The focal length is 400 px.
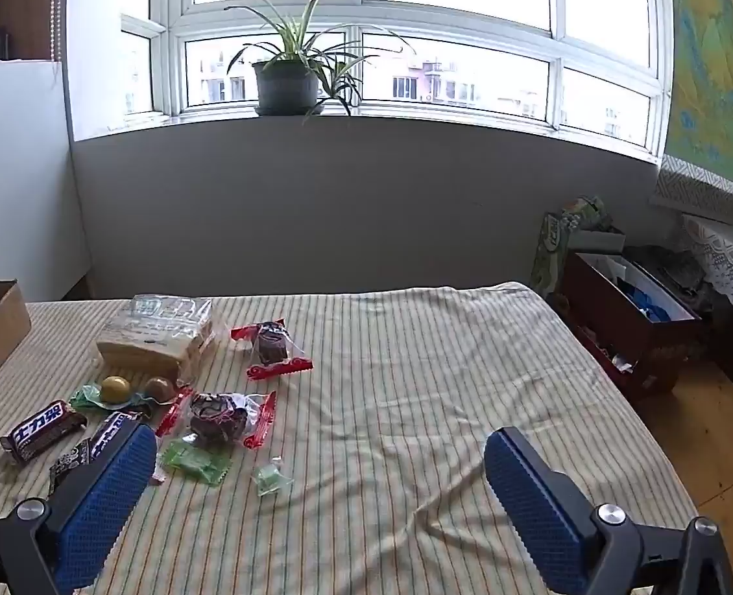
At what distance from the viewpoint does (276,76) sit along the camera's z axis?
0.70 m

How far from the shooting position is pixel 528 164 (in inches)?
32.95

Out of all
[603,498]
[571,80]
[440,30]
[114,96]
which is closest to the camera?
[603,498]

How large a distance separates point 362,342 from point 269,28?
4.484 ft

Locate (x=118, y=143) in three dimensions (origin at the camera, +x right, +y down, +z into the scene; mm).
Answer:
(-518, -340, 688)

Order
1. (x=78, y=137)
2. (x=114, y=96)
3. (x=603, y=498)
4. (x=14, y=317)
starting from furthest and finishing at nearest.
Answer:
(x=114, y=96), (x=78, y=137), (x=14, y=317), (x=603, y=498)

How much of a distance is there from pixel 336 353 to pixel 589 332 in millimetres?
629

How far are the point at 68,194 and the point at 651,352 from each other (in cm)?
122.8

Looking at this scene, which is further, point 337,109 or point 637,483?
point 337,109

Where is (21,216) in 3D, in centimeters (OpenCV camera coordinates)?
(-62.9, -16.2, 52.3)

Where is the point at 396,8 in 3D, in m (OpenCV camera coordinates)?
(0.151, -1.095, 1.227)

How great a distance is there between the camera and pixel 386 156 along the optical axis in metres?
0.80

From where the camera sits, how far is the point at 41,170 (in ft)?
1.87

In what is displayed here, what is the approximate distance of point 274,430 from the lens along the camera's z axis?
27.9cm

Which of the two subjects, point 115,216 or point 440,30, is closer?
point 115,216

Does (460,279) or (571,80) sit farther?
(571,80)

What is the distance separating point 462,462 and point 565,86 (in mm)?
1812

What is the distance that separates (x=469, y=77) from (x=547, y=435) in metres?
1.55

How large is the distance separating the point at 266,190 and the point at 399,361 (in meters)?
0.57

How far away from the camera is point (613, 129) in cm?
156.8

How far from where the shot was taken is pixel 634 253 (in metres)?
0.86

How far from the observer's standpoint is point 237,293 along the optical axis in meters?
0.89

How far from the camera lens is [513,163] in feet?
2.73
